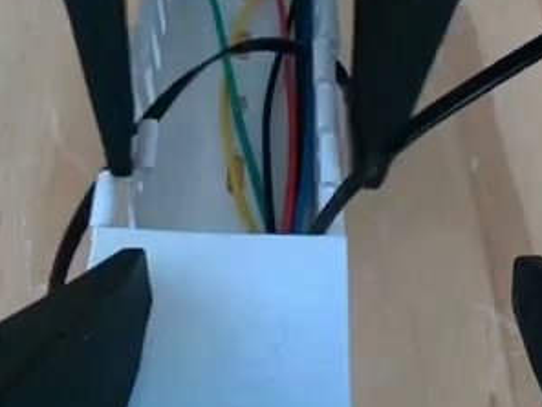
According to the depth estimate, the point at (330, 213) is 11.3cm from the camera.
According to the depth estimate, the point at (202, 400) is 9.2cm from the camera.
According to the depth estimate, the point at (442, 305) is 15.9cm from the camera.
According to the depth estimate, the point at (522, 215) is 17.2cm from the camera.
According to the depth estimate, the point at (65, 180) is 16.6cm from the camera.
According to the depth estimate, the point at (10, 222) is 16.0cm from the camera.
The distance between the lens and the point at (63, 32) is 18.8cm.
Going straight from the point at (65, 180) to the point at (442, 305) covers 10.8cm.
